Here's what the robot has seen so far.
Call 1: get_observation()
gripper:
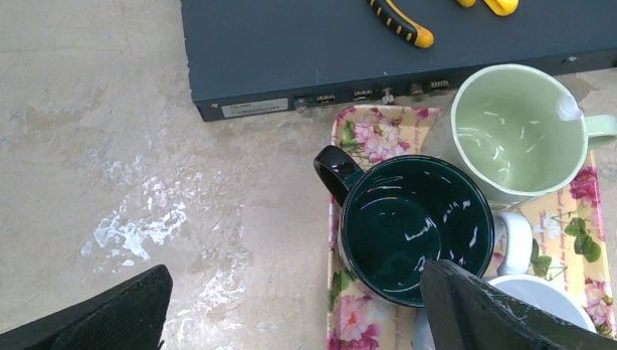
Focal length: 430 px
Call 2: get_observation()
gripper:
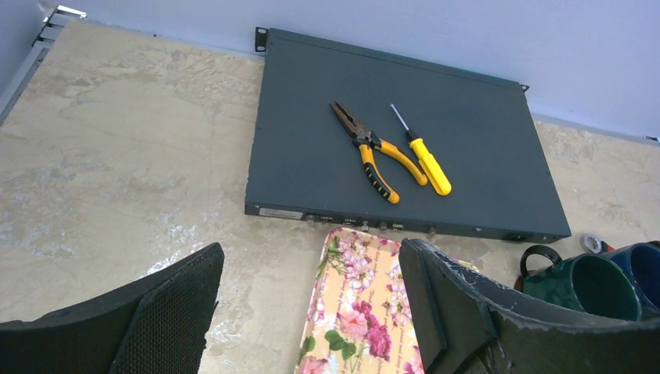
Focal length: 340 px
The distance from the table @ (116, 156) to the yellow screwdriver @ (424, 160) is 38 cm.
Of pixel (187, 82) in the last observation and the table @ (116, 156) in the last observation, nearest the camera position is the table @ (116, 156) in the last observation.
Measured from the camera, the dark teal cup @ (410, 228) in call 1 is 31 cm away.
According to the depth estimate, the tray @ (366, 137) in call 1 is 35 cm from the camera.
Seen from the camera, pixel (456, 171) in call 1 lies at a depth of 25 cm.
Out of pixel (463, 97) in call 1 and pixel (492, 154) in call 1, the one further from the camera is pixel (492, 154) in call 1.
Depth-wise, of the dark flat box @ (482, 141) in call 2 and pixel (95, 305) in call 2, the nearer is pixel (95, 305) in call 2.
